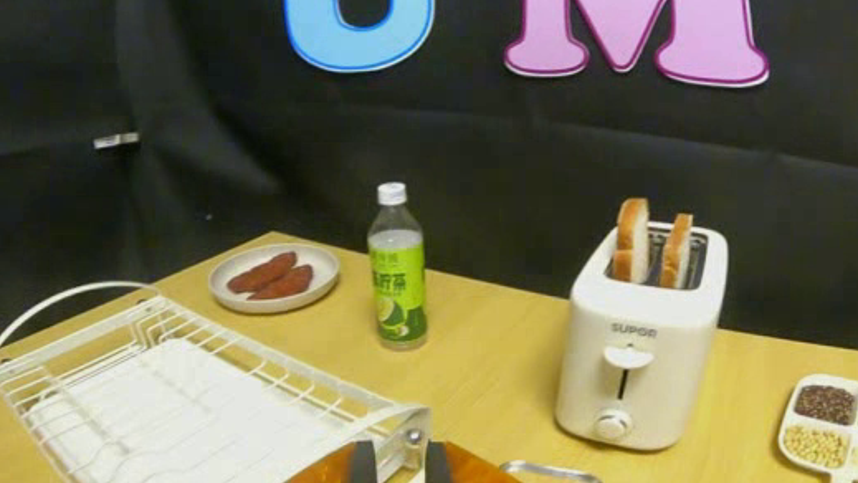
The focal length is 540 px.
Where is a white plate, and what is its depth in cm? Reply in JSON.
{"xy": [257, 255], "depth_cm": 82.1}
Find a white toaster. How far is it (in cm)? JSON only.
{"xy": [638, 343], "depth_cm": 37.1}
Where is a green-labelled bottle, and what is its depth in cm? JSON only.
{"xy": [397, 235], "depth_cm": 55.0}
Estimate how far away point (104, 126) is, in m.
0.98
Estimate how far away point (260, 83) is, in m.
0.89
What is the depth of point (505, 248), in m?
0.78
